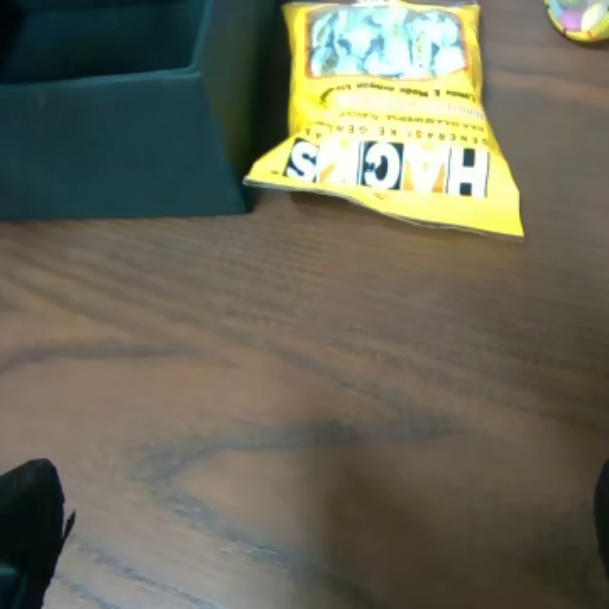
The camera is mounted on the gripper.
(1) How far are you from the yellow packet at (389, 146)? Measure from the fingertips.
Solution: Right now, the yellow packet at (389, 146) is 16.9cm from the gripper tips.
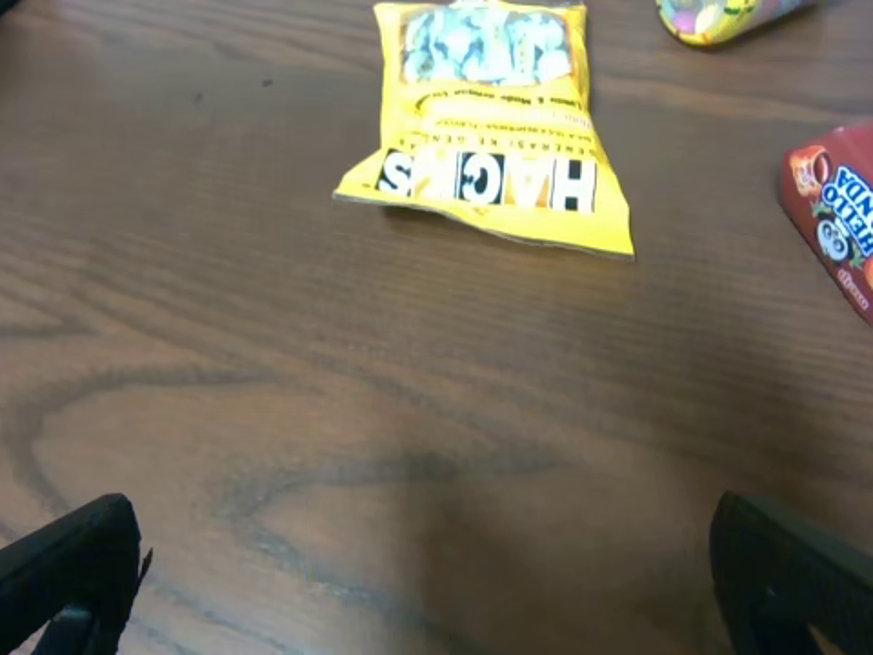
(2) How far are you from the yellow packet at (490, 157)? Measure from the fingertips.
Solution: Right now, the yellow packet at (490, 157) is 16.9cm from the gripper tips.
